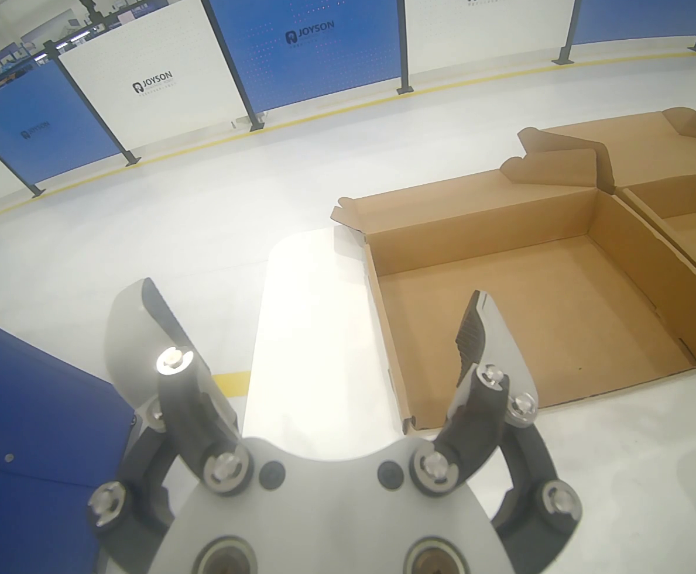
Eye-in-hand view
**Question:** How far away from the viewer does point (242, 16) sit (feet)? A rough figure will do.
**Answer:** 6ft

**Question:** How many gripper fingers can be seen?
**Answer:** Two fingers

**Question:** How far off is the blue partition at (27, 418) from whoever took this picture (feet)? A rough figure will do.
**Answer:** 2ft

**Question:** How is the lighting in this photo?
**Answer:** The scene is brightly lit, with a pale floor that looks nearly white.

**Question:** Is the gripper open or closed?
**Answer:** The gripper is open, with its two fingers spread apart.

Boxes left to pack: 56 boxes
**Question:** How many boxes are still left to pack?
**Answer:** 56 boxes

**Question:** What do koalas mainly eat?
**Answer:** Koalas mainly eat eucalyptus leaves.

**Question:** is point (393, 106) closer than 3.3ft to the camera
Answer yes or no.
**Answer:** No

